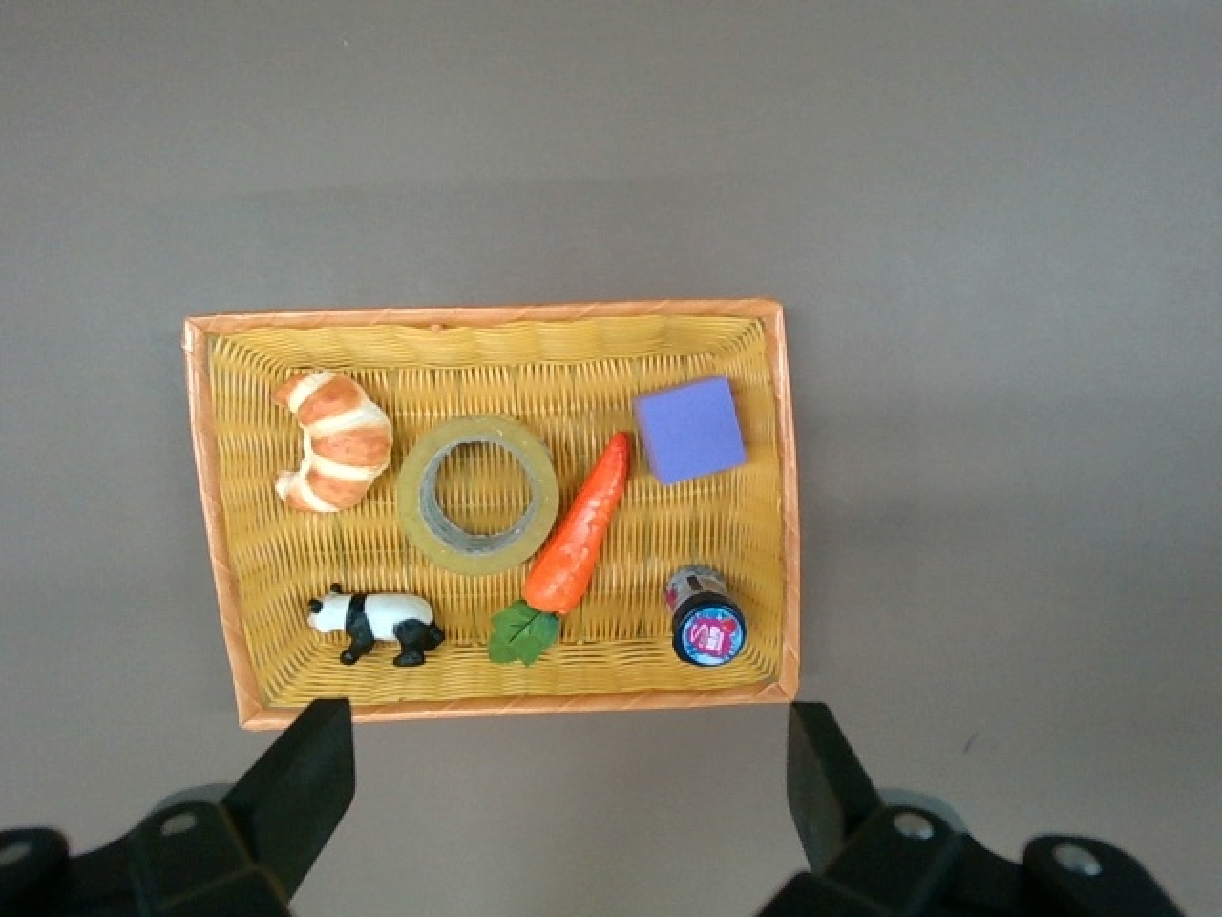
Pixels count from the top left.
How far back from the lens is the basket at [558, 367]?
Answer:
It's about 0.552 m away.
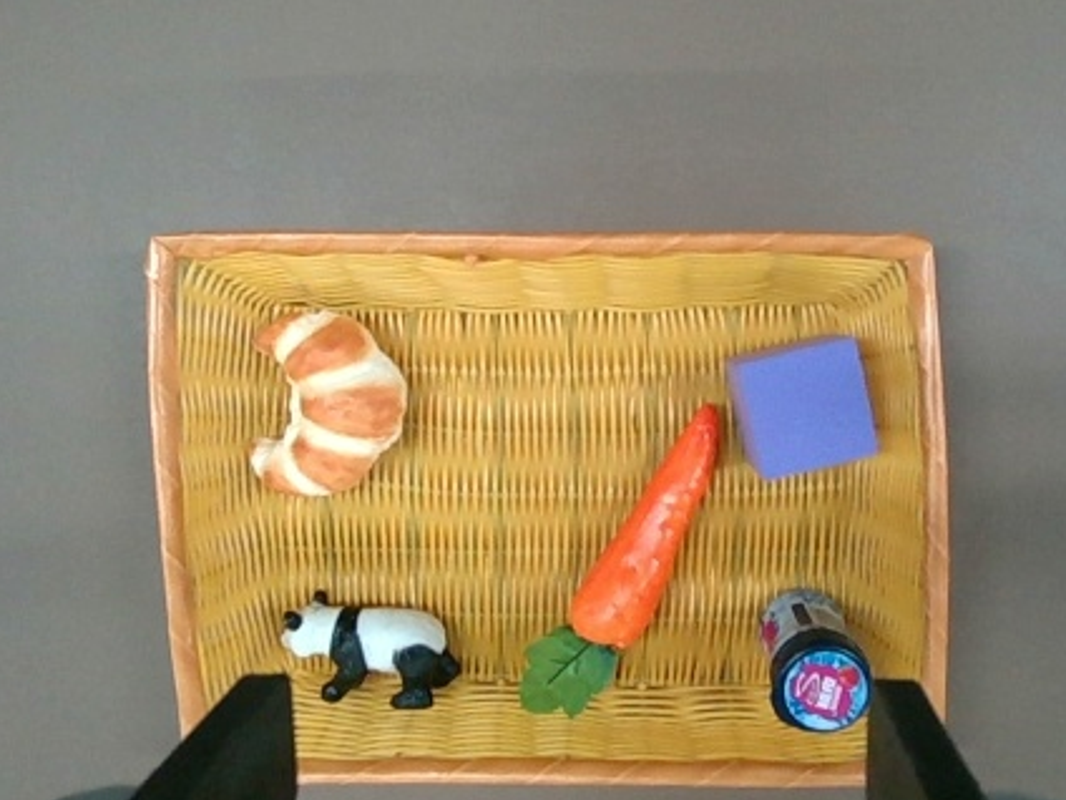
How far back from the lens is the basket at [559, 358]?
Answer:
It's about 0.549 m away.
